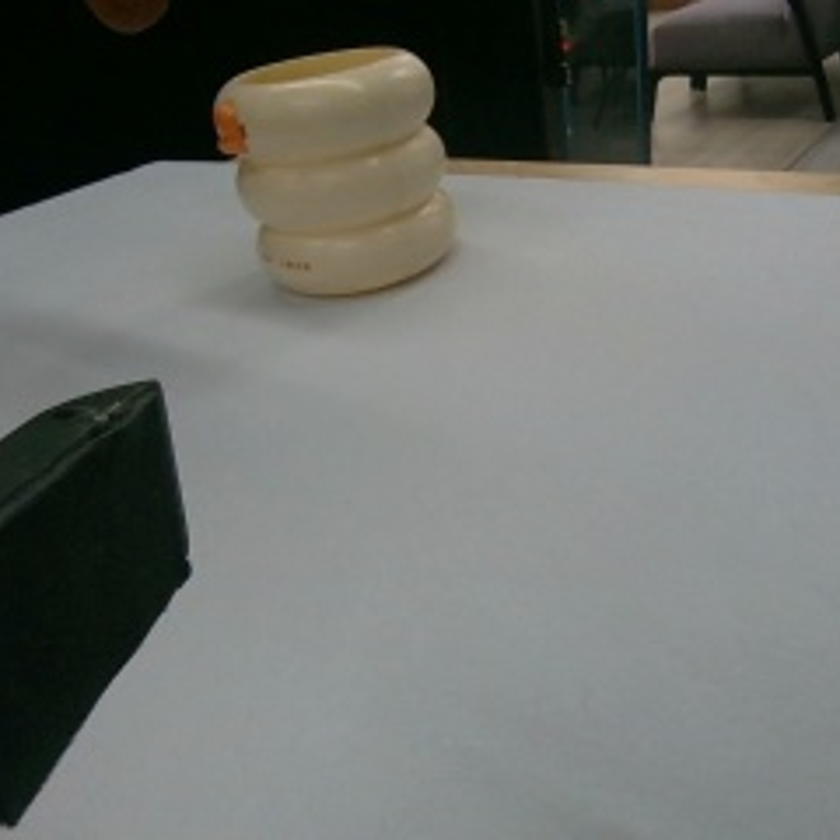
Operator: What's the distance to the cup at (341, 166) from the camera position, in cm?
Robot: 34.0 cm
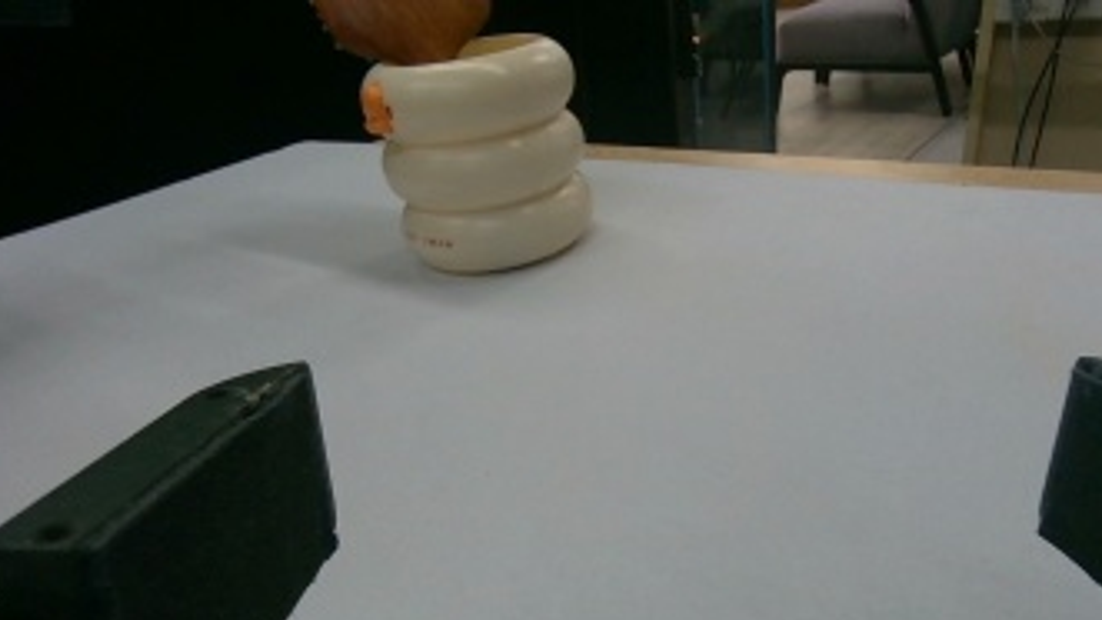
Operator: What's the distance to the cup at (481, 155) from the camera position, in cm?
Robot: 33.5 cm
